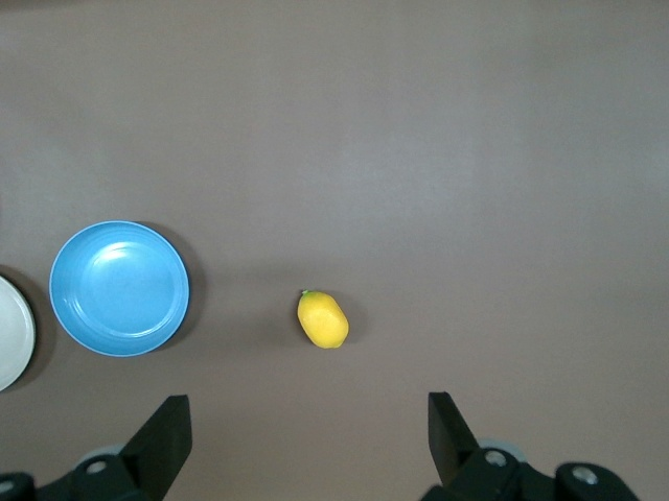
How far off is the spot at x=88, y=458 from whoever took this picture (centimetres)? Its depth is about 10.5 cm.
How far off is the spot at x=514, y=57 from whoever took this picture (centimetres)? Its depth is about 58.2 cm.
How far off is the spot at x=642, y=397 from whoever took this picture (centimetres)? Its depth is about 62.9 cm.
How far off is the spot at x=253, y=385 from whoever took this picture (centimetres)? Its depth is about 61.9 cm.
